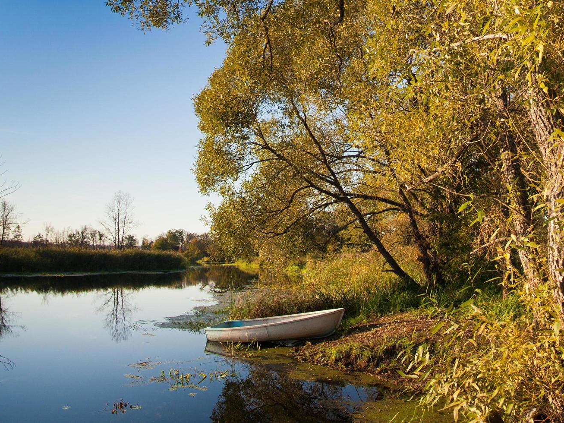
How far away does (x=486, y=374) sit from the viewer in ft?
10.7

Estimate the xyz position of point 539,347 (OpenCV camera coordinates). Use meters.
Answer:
(2.08, 1.10, 3.18)

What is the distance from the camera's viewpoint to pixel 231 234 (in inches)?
438

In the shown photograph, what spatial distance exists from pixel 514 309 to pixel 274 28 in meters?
6.85

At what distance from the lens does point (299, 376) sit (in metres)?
7.17

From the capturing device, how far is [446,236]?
9.26 metres

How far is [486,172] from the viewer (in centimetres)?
860

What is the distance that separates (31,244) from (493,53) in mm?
52324

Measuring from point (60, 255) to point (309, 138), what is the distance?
94.2ft

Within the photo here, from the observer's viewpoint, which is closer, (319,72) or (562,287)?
(562,287)

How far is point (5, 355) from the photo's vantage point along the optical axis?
30.5ft

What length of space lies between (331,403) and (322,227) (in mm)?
6561

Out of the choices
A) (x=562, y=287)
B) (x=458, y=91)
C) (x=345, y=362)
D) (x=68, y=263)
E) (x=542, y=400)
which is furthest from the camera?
(x=68, y=263)

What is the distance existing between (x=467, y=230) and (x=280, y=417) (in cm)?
555

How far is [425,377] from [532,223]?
2.91 m

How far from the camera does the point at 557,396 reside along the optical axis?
319cm

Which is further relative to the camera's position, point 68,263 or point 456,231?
point 68,263

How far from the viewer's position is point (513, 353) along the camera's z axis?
3.21 metres

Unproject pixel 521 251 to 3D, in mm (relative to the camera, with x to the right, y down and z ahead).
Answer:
(2053, 346, 3380)

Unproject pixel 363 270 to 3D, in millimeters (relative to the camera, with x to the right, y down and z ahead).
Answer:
(2837, 2076, 13828)

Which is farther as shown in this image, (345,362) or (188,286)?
(188,286)

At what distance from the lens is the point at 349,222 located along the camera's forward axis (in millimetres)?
11289

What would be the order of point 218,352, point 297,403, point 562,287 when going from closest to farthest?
point 562,287 → point 297,403 → point 218,352
